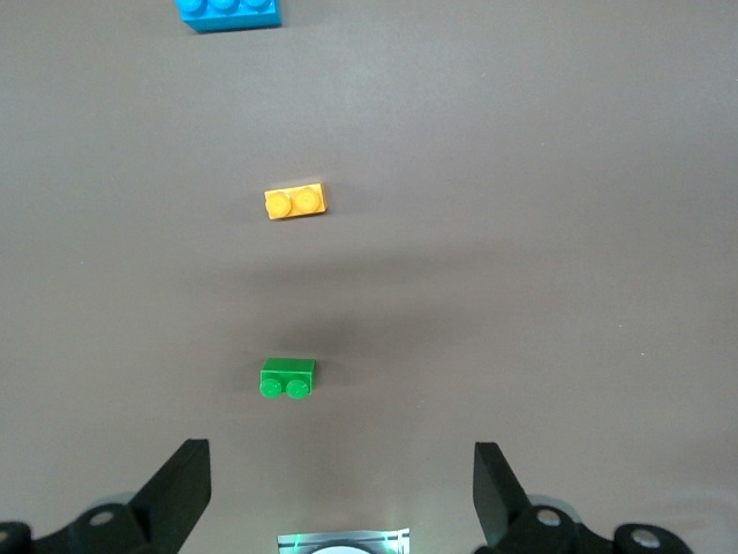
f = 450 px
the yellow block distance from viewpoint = 19 in
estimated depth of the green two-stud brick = 21 in
